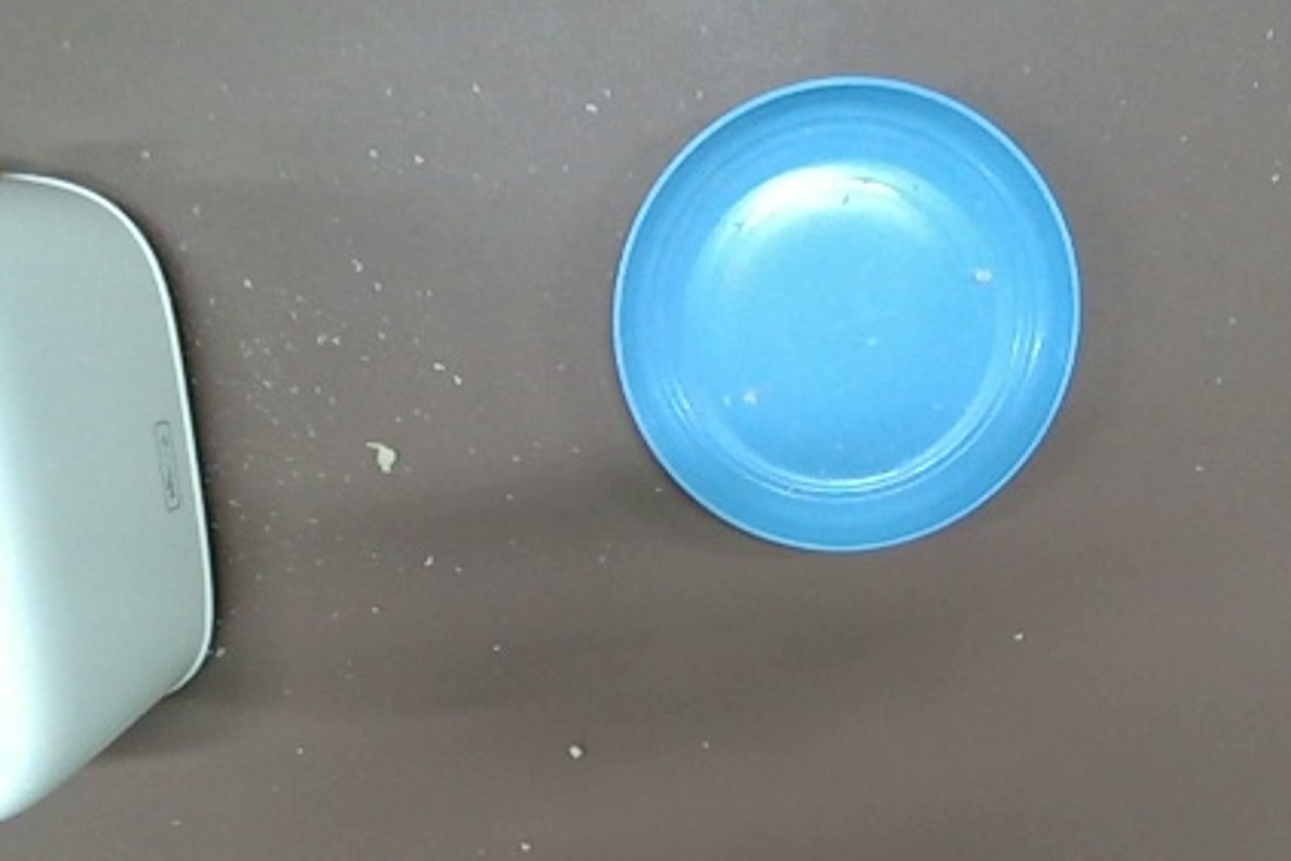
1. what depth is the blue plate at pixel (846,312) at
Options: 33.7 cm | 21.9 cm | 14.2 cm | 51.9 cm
51.9 cm
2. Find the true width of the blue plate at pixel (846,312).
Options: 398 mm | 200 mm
200 mm
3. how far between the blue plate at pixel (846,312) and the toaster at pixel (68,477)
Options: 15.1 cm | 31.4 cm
31.4 cm
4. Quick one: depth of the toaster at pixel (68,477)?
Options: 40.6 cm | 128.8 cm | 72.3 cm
40.6 cm
